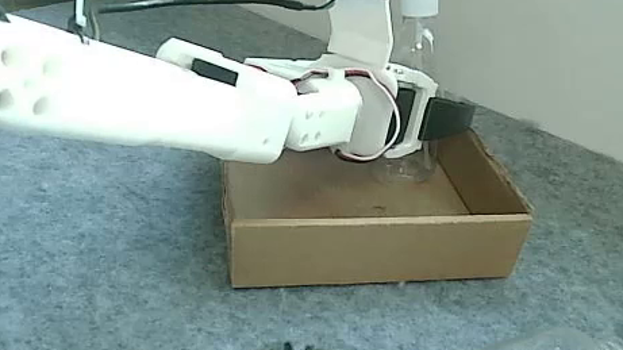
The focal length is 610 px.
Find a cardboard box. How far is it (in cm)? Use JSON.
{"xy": [395, 241], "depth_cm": 29.8}
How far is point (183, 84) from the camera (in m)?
0.228
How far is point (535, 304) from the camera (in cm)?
31.7
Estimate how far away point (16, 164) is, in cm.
38.0
